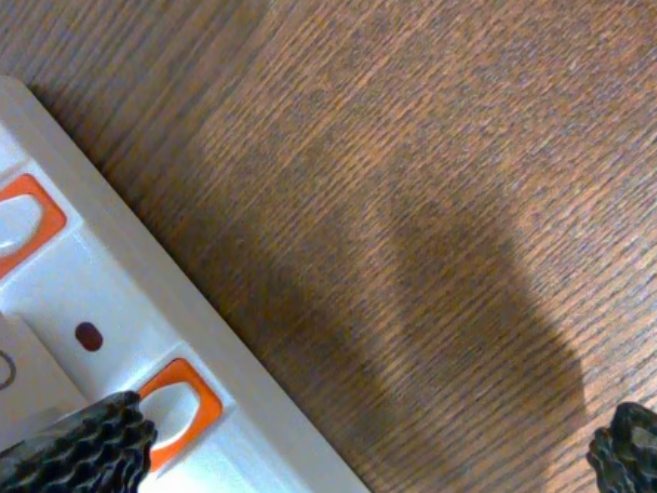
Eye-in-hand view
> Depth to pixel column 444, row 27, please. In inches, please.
4.0
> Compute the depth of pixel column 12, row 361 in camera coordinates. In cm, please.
9.4
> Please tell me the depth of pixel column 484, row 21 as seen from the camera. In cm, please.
9.9
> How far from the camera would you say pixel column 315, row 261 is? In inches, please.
4.6
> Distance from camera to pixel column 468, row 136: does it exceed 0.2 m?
No
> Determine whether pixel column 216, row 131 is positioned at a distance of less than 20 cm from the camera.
Yes
